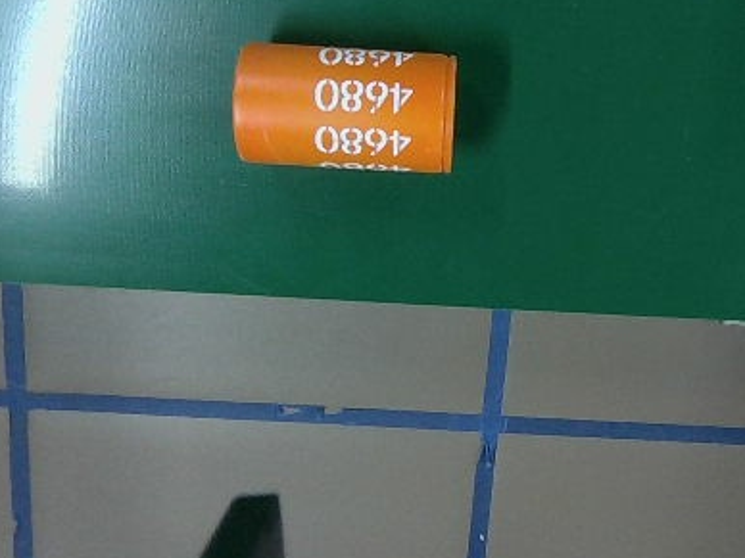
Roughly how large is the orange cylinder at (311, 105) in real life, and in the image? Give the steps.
Physical span ≈ 8.0 cm
Edge pixels: (232, 102), (453, 113)
Span in the image = √((453 - 232)² + (113 - 102)²) = 221 px
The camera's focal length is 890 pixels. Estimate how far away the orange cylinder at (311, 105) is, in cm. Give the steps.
Distance from the camera = focal length · physical span / span in the image = 890 · 8.0 / 221 = 32.2 cm
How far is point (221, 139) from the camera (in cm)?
36.3
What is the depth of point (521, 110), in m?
0.36
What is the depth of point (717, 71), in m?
0.36
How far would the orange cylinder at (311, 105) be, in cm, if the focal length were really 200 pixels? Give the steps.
Distance from the camera = focal length · physical span / span in the image = 200 · 8.0 / 221 = 7.2 cm
